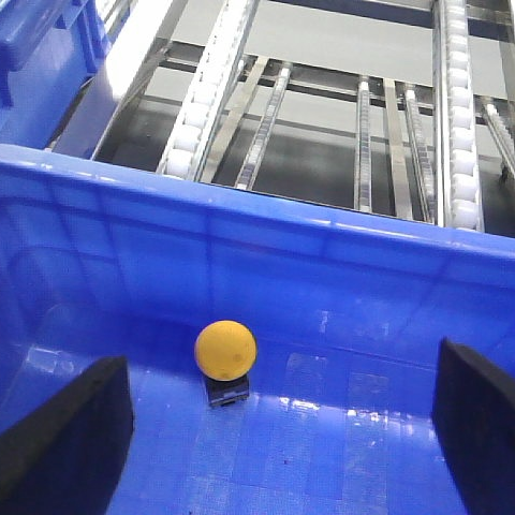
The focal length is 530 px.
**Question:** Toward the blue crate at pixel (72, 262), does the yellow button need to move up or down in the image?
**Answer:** up

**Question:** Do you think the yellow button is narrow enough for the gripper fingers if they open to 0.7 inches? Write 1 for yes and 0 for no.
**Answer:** 0

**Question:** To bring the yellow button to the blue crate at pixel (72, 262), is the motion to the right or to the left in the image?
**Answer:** left

